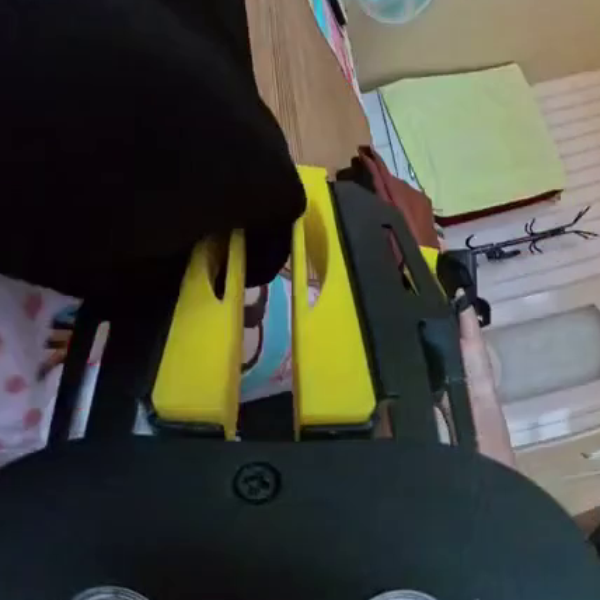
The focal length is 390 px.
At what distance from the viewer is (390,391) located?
0.240 feet

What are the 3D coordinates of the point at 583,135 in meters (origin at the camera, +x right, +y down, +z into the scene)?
(1.750, -0.853, 1.912)

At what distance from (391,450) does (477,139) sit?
2.183m

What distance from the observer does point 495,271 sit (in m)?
2.014

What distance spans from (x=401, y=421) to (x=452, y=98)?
7.429 ft

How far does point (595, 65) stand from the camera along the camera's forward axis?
74.81 inches

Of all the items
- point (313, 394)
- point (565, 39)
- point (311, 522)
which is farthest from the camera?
point (565, 39)

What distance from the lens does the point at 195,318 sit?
0.081 m

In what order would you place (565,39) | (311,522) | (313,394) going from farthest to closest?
(565,39) > (313,394) > (311,522)

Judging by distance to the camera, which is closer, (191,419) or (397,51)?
(191,419)

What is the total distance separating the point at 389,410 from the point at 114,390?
49 mm

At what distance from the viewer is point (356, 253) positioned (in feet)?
0.305

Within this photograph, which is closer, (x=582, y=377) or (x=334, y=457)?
(x=334, y=457)

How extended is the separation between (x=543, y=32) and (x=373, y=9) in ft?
4.047

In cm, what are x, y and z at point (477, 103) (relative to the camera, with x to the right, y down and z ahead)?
(100.2, -101.1, 186.5)

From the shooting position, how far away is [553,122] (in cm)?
195.0

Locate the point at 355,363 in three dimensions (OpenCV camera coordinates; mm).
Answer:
(10, 12, 77)

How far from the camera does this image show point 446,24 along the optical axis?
1.573 metres

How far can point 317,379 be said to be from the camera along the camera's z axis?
0.075 metres

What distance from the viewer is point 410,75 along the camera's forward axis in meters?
1.925

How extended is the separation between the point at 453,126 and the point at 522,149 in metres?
0.399

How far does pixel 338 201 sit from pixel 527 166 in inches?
85.55

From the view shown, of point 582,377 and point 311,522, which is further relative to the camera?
point 582,377
